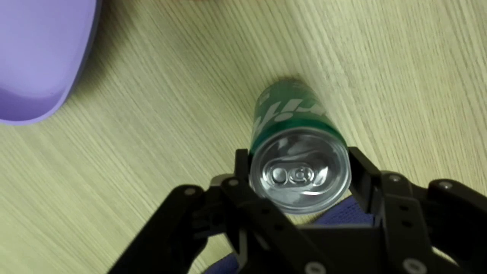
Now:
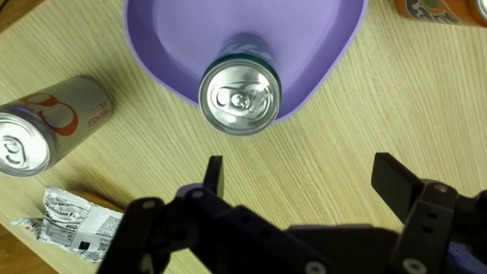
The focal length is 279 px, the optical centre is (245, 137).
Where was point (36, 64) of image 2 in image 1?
out of view
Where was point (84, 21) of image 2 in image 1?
out of view
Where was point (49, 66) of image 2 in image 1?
out of view
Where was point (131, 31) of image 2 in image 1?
out of view
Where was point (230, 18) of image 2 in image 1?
out of view
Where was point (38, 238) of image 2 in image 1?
out of view
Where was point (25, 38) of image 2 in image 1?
out of view
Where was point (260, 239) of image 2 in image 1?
on the gripper
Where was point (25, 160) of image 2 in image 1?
out of view
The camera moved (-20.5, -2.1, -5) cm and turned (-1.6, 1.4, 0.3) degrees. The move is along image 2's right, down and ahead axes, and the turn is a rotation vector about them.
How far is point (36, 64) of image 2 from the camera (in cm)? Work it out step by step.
Match in image 1: out of view, so can't triangulate
Depth ≈ 28.3 cm
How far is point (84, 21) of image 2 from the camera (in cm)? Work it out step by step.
Match in image 1: out of view, so can't triangulate
Depth ≈ 26.5 cm
